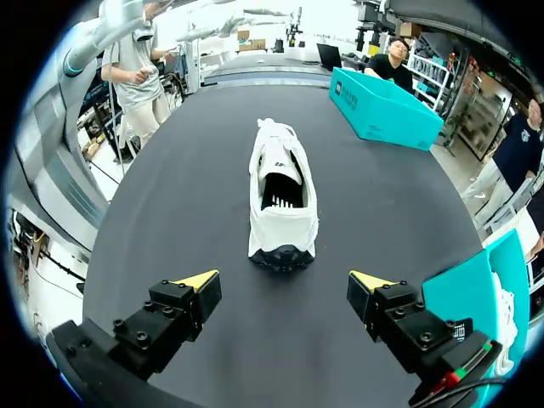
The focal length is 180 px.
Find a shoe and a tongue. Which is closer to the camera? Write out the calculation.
Shoe: at (284, 223), depth ~ 16.3 cm
Tongue: at (276, 161), depth ~ 23.1 cm
Depths: 16.3 < 23.1
Closer: shoe
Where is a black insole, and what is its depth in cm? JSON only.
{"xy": [282, 187], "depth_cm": 26.2}
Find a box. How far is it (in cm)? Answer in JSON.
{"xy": [382, 112], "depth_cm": 36.7}
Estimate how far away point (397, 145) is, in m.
0.448
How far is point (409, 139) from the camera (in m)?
0.433
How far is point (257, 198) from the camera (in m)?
0.215
